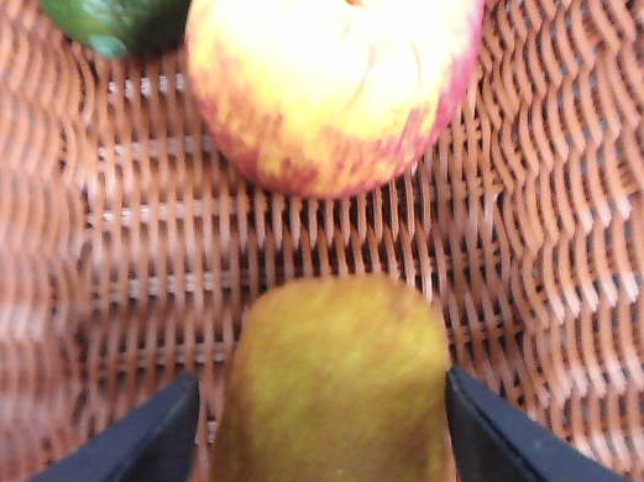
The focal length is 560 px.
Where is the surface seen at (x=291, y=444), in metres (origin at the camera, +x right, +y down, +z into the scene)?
(-0.006, 0.040, 0.110)

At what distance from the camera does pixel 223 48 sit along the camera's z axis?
0.124m

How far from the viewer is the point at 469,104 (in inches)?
7.69

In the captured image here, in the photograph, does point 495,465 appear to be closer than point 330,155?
Yes

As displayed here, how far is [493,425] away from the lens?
94mm

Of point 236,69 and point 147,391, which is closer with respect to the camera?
point 236,69

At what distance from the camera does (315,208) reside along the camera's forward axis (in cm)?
17.9

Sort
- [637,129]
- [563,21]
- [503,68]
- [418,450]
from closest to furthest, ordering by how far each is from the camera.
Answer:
[418,450] → [637,129] → [563,21] → [503,68]

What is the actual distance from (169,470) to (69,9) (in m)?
0.119

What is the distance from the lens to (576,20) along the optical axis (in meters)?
0.163

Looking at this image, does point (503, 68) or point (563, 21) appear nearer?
point (563, 21)

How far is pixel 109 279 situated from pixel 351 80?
9.5cm

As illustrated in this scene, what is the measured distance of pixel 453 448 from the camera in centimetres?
11.8

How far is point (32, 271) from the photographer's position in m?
0.149

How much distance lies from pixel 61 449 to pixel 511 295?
13.8 cm

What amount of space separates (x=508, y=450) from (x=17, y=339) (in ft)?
0.386

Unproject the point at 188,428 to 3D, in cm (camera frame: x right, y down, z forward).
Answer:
(-2.7, 3.7, 11.2)

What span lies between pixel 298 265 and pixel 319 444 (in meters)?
0.072

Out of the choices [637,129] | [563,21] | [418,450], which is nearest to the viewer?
[418,450]

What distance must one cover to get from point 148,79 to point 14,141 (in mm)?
50

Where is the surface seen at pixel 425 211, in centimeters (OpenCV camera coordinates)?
(3.4, -1.0, 18.4)

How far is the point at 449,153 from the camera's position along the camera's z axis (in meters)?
0.191

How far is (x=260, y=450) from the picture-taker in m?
0.111
